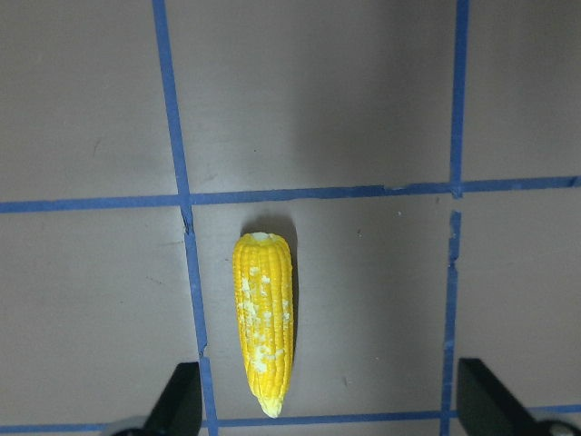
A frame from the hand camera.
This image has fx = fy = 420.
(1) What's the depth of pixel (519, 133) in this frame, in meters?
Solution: Around 0.357 m.
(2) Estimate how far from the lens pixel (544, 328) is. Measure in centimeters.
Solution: Close to 40.8 cm.
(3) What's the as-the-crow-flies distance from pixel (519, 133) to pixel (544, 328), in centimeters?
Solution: ~19.3 cm
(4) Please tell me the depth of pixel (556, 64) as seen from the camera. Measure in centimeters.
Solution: 34.1 cm or so.
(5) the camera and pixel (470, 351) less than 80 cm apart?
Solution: Yes.
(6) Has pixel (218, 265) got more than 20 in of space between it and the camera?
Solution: No.
